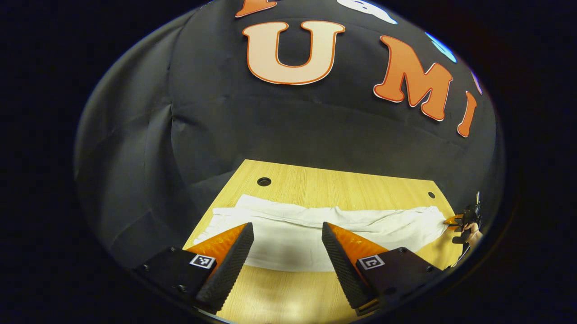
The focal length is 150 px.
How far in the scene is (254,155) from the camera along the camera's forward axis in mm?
563

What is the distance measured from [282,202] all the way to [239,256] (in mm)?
353

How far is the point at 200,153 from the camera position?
0.52 m

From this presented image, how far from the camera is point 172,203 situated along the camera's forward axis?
46.1cm

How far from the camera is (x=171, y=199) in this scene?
1.506 feet

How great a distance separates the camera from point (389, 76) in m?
0.27

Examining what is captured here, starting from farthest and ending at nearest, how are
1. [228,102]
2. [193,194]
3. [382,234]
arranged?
1. [193,194]
2. [228,102]
3. [382,234]

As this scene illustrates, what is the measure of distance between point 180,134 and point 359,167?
0.75 meters

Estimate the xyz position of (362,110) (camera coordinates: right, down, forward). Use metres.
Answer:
(0.230, -0.194, 0.383)

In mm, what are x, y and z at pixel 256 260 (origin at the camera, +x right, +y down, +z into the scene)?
(-76, 255, 262)

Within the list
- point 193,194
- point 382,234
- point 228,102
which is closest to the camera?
point 382,234

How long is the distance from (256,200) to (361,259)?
1.320 feet

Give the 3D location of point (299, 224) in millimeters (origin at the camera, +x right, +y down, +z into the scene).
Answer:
(27, 187, 367)

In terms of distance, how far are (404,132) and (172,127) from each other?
0.87 metres

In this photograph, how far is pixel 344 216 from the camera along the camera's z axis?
0.39 m

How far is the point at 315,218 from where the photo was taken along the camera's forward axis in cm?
37.9

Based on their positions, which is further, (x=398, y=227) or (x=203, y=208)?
(x=203, y=208)

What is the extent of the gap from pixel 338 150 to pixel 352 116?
0.509 ft

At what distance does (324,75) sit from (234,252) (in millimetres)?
461

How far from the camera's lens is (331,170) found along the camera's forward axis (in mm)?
600

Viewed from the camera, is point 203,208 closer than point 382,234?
No

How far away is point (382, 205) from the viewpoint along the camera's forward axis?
431 mm

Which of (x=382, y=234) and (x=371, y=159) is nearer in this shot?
(x=382, y=234)
